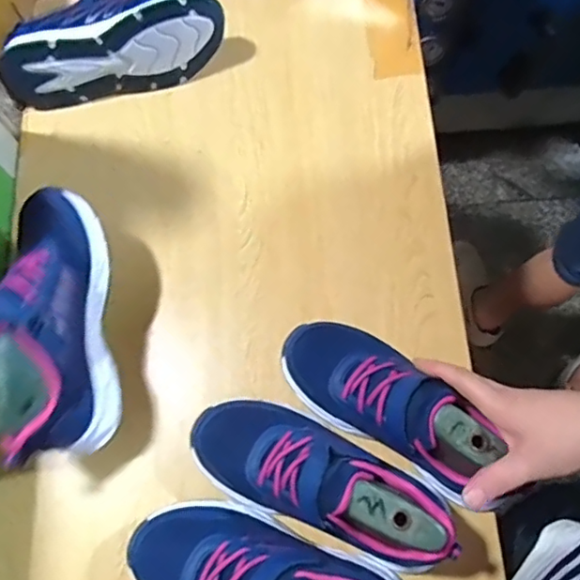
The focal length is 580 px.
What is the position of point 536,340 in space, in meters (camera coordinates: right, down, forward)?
(0.526, 0.107, 1.206)

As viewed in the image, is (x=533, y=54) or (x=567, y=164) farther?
(x=567, y=164)

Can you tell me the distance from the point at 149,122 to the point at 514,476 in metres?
0.532

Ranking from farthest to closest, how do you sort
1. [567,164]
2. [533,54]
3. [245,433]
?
[567,164]
[533,54]
[245,433]

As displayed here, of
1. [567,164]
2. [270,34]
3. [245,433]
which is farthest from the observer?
[567,164]

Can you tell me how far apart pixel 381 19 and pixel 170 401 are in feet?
1.742

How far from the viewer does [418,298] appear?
23.23 inches

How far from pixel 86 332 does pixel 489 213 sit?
1.159 metres

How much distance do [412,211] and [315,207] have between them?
0.107 meters

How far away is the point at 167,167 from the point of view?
2.157 feet

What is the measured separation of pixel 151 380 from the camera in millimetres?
582

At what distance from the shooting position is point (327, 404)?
53.7 centimetres

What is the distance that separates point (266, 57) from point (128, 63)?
6.24 inches

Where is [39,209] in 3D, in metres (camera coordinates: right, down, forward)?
(-0.228, -0.073, 0.547)

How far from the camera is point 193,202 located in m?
0.643

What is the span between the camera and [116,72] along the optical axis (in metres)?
0.669

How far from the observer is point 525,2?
1.130 meters

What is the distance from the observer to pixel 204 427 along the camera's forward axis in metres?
0.527

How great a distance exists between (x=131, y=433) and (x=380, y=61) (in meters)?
0.520

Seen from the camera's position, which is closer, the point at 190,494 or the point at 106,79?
the point at 190,494

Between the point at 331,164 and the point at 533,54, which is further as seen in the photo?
the point at 533,54

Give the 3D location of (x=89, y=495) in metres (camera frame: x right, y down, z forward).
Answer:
(-0.184, 0.189, 0.544)

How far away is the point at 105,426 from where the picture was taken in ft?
1.700
